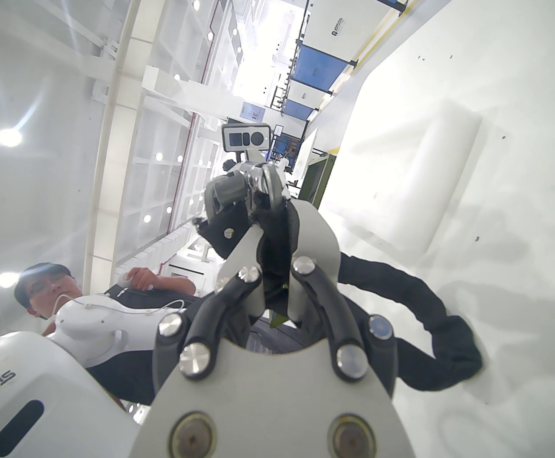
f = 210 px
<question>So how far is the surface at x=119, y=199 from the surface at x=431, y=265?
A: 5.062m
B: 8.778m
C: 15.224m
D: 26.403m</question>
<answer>A</answer>
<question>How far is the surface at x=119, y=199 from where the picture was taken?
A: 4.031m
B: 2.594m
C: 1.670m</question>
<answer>A</answer>
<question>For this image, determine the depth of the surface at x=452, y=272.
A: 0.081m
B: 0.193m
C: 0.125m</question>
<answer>B</answer>
